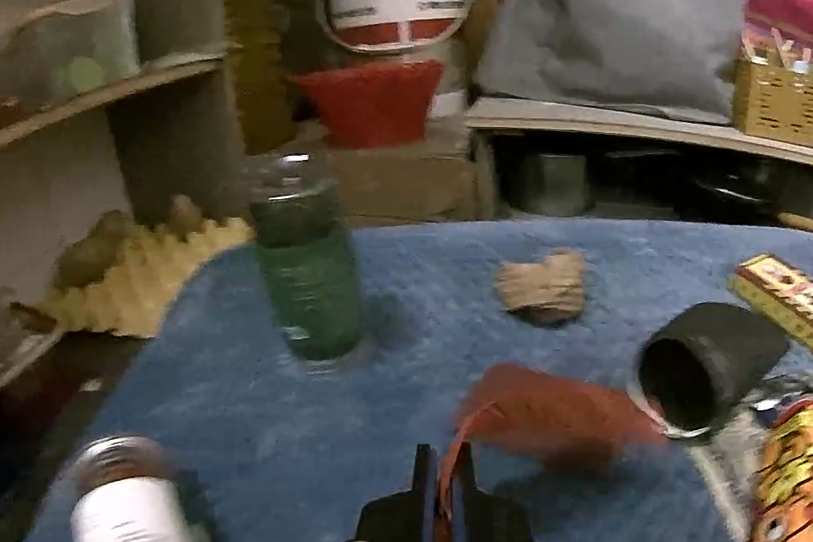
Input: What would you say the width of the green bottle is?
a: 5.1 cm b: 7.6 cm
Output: a
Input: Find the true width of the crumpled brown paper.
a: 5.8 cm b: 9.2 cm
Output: a
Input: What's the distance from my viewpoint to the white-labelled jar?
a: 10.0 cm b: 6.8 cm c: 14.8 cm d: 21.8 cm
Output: c
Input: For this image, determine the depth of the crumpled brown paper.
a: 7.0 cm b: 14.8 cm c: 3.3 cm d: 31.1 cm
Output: d
